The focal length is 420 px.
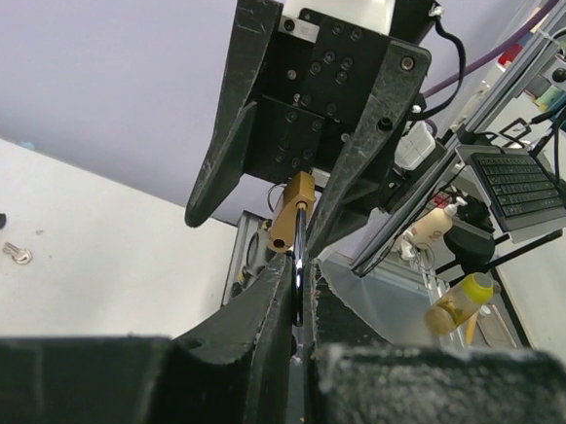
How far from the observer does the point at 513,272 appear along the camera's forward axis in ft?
8.798

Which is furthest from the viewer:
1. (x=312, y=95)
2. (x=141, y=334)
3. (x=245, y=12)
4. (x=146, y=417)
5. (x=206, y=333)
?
(x=141, y=334)

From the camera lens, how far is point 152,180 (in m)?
0.909

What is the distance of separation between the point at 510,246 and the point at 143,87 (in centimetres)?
166.8

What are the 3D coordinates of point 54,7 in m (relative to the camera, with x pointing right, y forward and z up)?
(-0.374, 0.717, 0.336)

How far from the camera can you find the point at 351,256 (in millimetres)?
993

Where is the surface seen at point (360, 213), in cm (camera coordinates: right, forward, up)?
(4.5, 24.0, -0.1)

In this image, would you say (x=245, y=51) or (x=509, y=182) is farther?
(x=509, y=182)

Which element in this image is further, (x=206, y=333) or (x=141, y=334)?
(x=141, y=334)

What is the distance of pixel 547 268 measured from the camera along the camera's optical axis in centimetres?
245.3

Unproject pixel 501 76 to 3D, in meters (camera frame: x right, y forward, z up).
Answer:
(0.371, 0.689, 0.231)

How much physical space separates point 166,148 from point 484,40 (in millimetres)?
636

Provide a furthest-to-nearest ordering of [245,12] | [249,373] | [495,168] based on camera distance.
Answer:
[495,168] > [245,12] > [249,373]

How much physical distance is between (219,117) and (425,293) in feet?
3.148

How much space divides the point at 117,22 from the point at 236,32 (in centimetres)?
61.6

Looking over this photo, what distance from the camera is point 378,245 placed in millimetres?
921

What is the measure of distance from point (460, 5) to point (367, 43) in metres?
0.619

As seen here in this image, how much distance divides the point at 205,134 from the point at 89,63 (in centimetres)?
23.2

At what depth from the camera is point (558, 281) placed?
2.352 m

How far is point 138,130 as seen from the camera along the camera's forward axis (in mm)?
842

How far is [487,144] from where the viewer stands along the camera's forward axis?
2.594 feet

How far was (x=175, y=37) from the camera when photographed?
0.732 metres

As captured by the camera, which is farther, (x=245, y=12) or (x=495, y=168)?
(x=495, y=168)
